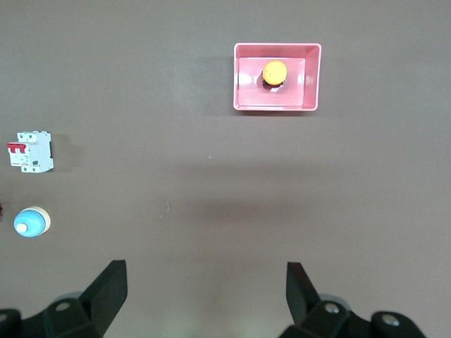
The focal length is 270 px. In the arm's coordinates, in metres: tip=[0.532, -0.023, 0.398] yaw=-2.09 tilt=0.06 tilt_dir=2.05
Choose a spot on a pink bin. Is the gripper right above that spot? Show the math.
Pink bin: at (298, 94)
Spot straight below the gripper: (226, 166)
Offset right in the image ≈ 0.141 m
Offset up in the image ≈ 0.139 m
Image right, in the arm's axes = (cos(yaw), sin(yaw)) = (cos(-2.09), sin(-2.09)) = (-0.496, -0.868)
Image up, in the arm's axes = (-sin(yaw), cos(yaw)) = (0.868, -0.496)
Move = offset right × image right + offset up × image up = 0.141 × (-0.496, -0.868) + 0.139 × (0.868, -0.496) = (0.051, -0.191) m
Goal = tip + move = (0.532, -0.023) + (0.051, -0.191) = (0.583, -0.214) m
Length of the move = √(0.051² + (-0.191)²) = 0.198 m
Lined up (within 0.02 m)? 0.198 ≥ 0.02, so no
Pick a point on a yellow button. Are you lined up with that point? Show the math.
Yellow button: at (275, 70)
Spot straight below the gripper: (226, 166)
Offset right in the image ≈ 0.083 m
Offset up in the image ≈ 0.169 m
Image right, in the arm's axes = (cos(yaw), sin(yaw)) = (cos(-2.09), sin(-2.09)) = (-0.496, -0.868)
Image up, in the arm's axes = (-sin(yaw), cos(yaw)) = (0.868, -0.496)
Move = offset right × image right + offset up × image up = 0.083 × (-0.496, -0.868) + 0.169 × (0.868, -0.496) = (0.106, -0.156) m
Goal = tip + move = (0.532, -0.023) + (0.106, -0.156) = (0.638, -0.179) m
Length of the move = √(0.106² + (-0.156)²) = 0.189 m
Lined up (within 0.02 m)? 0.189 ≥ 0.02, so no
